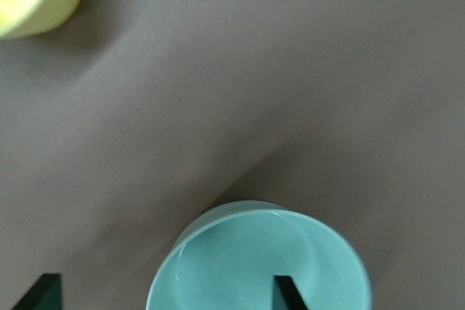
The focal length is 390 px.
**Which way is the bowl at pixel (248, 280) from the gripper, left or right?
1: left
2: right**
2

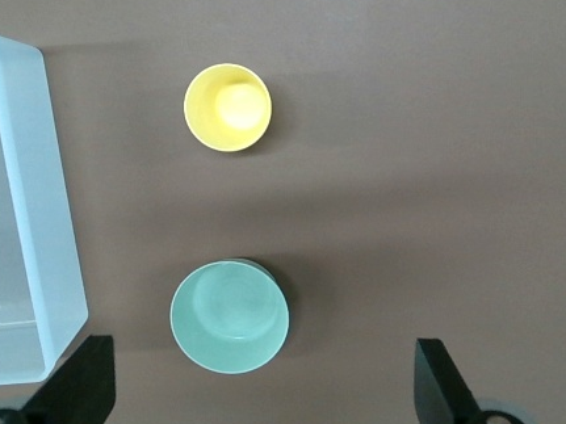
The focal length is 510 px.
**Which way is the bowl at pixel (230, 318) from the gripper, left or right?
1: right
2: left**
2

